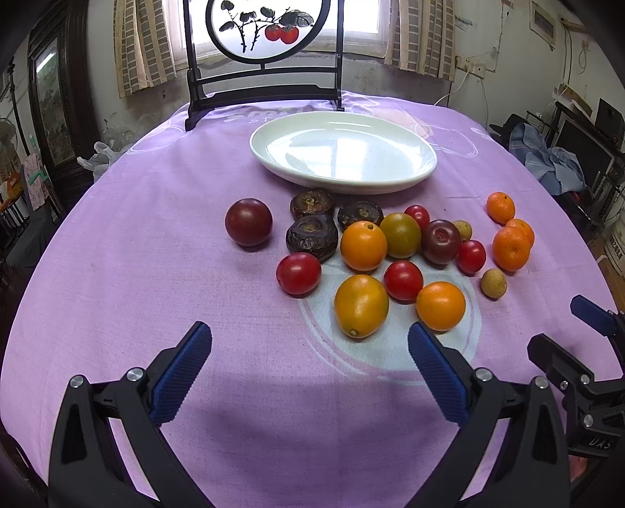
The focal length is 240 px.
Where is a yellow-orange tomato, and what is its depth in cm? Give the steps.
Pixel: (361, 300)
Edge pixels: (347, 278), (374, 331)
Apparent span = √((374 − 347)² + (331 − 278)²) = 59 px
True span ≈ 3.7 cm
Distance from the camera = focal length × true span ÷ apparent span = 240 × 3.7 ÷ 59 = 15.1 cm
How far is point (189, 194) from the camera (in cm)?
26.1
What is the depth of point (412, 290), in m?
0.159
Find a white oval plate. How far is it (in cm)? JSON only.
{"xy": [341, 152], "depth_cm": 31.6}
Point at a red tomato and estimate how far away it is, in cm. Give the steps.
Pixel: (298, 272)
Edge pixels: (276, 274), (321, 274)
Apparent span = 321 − 276 = 45 px
True span ≈ 3.2 cm
Distance from the camera = focal length × true span ÷ apparent span = 240 × 3.2 ÷ 45 = 17.1 cm
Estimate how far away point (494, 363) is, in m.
0.131
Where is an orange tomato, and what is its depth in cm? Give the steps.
Pixel: (363, 240)
Edge pixels: (340, 246), (387, 246)
Apparent span = 387 − 340 = 47 px
True span ≈ 3.5 cm
Distance from the camera = focal length × true span ÷ apparent span = 240 × 3.5 ÷ 47 = 17.9 cm
